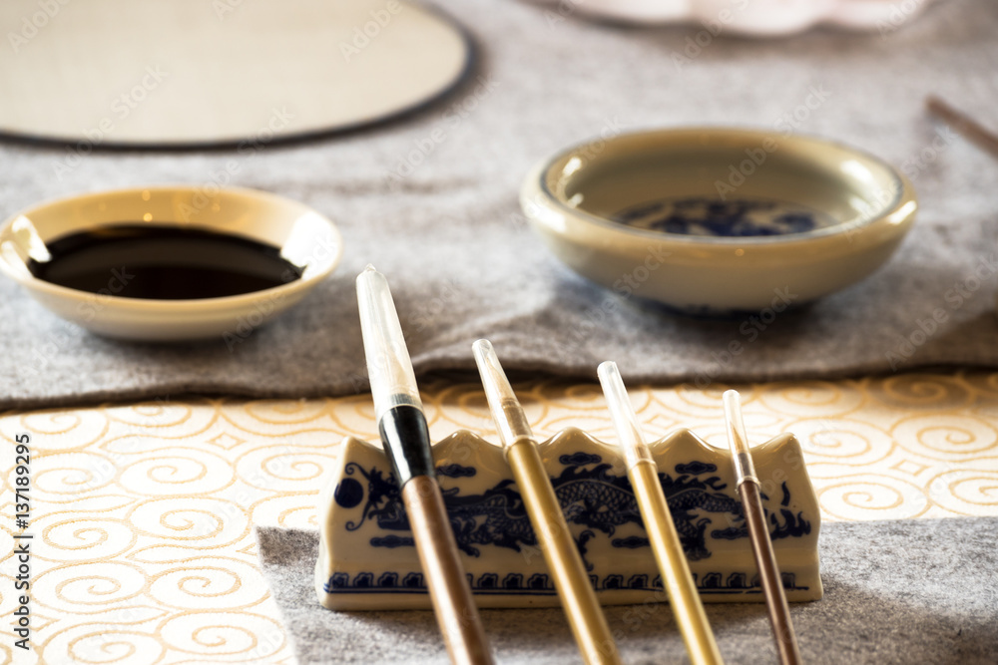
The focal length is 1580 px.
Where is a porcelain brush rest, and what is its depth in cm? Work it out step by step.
Position in the image: (587, 507)
Opposite edges: (323, 531), (818, 515)
Size in the image = √((818 − 323)² + (531 − 515)²) = 495 px
Physical size ≈ 11.0 cm
Depth = focal length × physical size ÷ size in the image = 1580 × 11.0 ÷ 495 = 35.1 cm
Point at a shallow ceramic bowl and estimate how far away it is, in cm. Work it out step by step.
Position in the image: (719, 215)
Opposite edges: (524, 209), (910, 221)
Size in the image = √((910 − 524)² + (221 − 209)²) = 386 px
Physical size ≈ 12.2 cm
Depth = focal length × physical size ÷ size in the image = 1580 × 12.2 ÷ 386 = 49.9 cm
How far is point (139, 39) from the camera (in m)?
0.706
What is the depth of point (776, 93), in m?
0.704
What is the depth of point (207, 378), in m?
0.436
